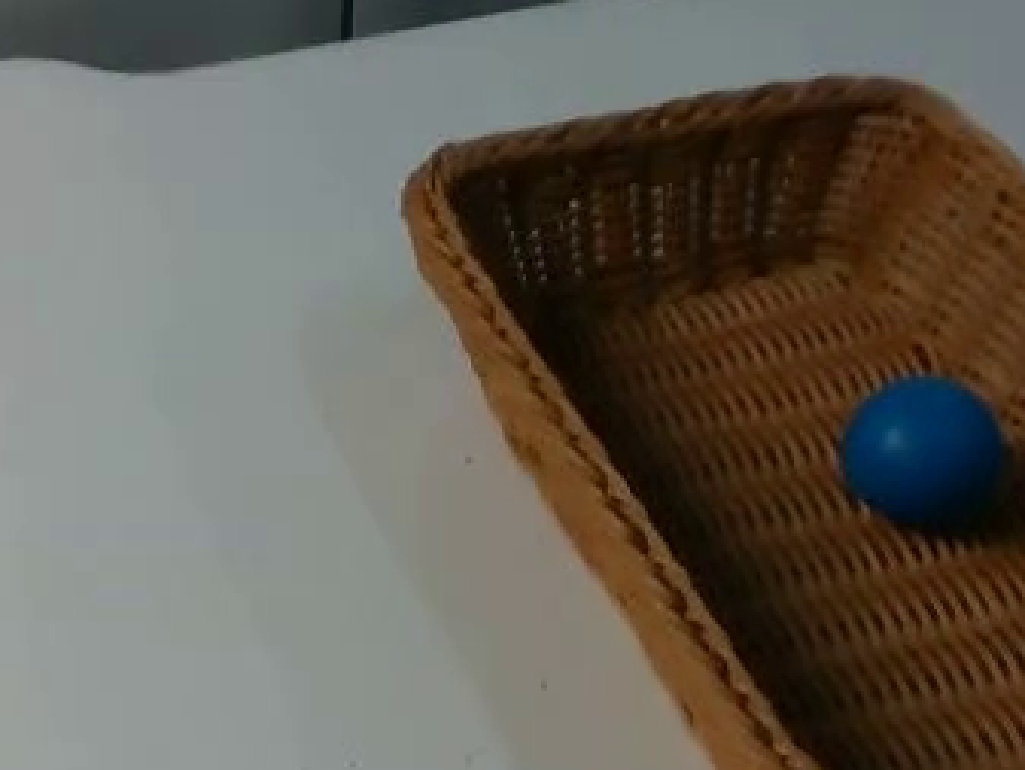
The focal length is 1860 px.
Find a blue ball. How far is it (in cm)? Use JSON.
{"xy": [923, 439], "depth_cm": 54.0}
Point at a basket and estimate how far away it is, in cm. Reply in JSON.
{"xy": [679, 284], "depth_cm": 64.3}
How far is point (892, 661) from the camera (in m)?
0.529
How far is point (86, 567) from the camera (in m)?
0.566
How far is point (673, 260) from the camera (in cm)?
64.0
